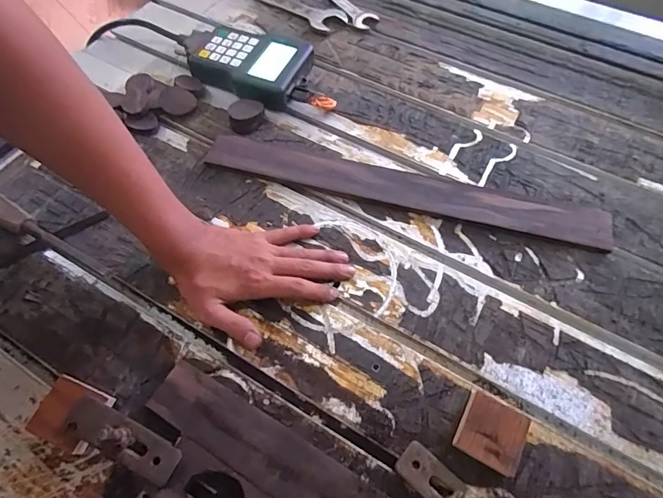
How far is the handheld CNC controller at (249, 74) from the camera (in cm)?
57.4
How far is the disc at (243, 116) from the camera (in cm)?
53.2
